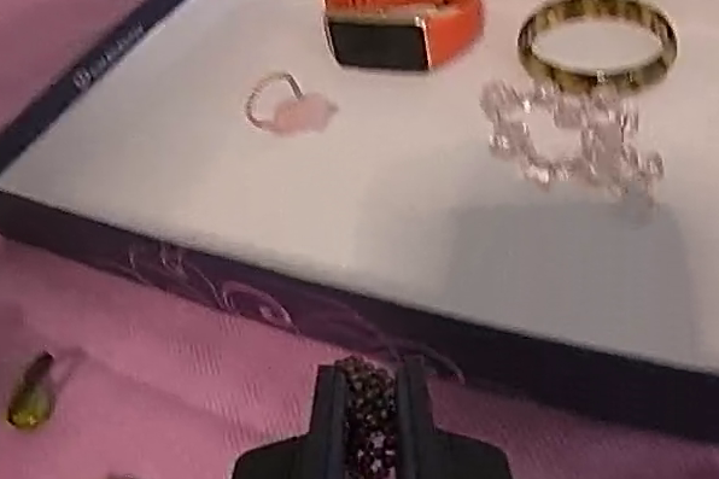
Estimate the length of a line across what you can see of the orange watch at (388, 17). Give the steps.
True span ≈ 6.3 cm
Endpoints: (325, 17), (483, 17)
Span in pixels = 483 - 325 = 158 px
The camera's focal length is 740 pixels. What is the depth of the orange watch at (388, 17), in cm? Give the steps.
Distance = focal length · true span / span in pixels = 740 · 6.3 / 158 = 29.5 cm
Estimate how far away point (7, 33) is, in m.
0.429
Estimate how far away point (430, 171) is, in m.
0.245
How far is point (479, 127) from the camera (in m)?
0.256
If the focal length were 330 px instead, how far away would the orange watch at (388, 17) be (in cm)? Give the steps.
Distance = focal length · true span / span in pixels = 330 · 6.3 / 158 = 13.2 cm
